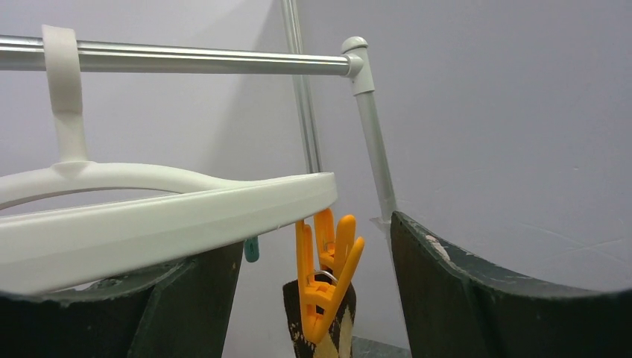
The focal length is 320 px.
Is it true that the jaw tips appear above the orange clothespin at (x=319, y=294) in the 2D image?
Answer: yes
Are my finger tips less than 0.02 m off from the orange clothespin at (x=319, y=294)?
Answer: no
